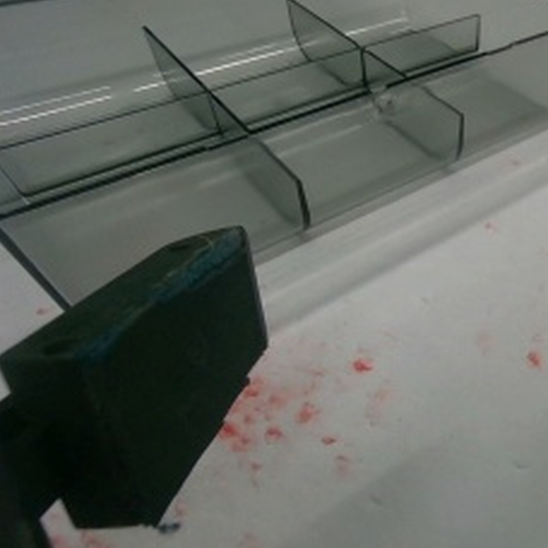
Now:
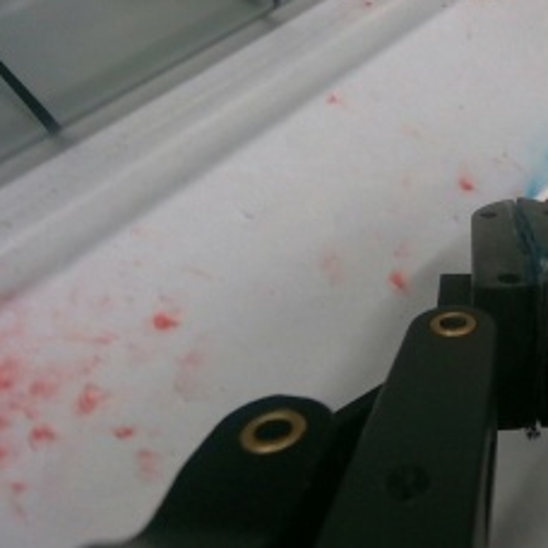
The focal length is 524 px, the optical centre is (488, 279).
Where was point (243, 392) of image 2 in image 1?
[414, 425]
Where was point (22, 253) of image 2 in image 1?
[272, 307]
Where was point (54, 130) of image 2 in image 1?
[305, 229]
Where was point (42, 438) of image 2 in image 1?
[273, 435]
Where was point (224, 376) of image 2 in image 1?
[401, 410]
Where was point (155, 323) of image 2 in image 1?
[354, 366]
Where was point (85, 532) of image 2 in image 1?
[296, 507]
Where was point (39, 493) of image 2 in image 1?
[268, 473]
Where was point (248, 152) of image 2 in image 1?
[427, 256]
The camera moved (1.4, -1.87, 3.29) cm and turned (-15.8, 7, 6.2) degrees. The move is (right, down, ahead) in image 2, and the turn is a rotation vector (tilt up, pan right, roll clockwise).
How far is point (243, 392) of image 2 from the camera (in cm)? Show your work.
Match in image 1: (414, 425)
Lens distortion: small
With the camera's turn undone = (414, 425) rotated by (15.8, -7, -6.2) degrees = (360, 289)
Disparity in x = 360 - 243 = 117 px
Pixels from centre = 360 - 488 = -128 px
Depth = (focal length * move right - pixels from centre * move ahead) / disparity = (524 * 1.4 - (-128) * 3.29) / 117 = (733.6 - (-421.12)) / 117 = 1154.72 / 117 = 9.9 cm
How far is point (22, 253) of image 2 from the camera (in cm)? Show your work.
Match in image 1: (272, 307)
Lens distortion: small
With the camera's turn undone = (272, 307) rotated by (15.8, -7, -6.2) degrees = (184, 187)
Disparity in x = 184 - 22 = 162 px
Pixels from centre = 184 - 488 = -304 px
Depth = (focal length * move right - pixels from centre * move ahead) / disparity = (524 * 1.4 - (-304) * 3.29) / 162 = (733.6 - (-1000.16)) / 162 = 1733.76 / 162 = 10.7 cm
